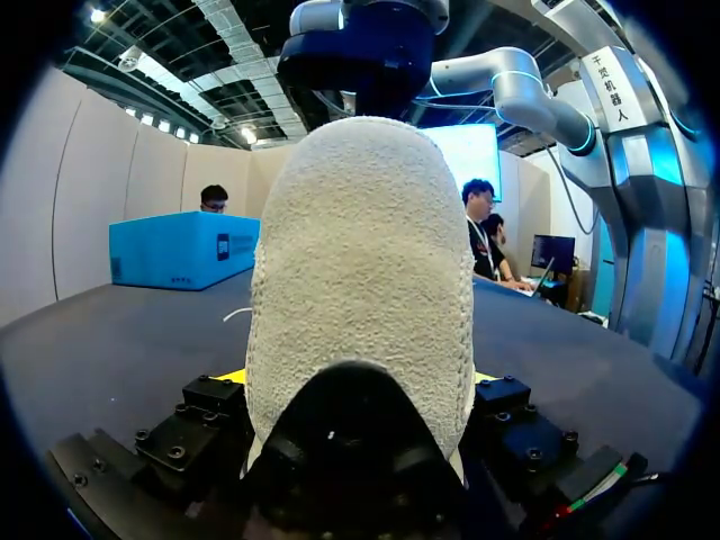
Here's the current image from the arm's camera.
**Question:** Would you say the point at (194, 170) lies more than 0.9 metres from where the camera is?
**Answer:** yes

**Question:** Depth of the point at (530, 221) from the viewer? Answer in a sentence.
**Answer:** It's 2.13 metres away.

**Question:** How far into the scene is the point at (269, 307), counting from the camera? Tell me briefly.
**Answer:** 0.06 metres or so.

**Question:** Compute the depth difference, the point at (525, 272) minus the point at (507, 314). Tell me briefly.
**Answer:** 1.94 metres more distance.

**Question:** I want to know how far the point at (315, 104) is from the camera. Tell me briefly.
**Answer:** 4.29 metres from the camera.

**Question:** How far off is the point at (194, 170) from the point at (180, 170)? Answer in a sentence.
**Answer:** They're about 0.17 metres apart.

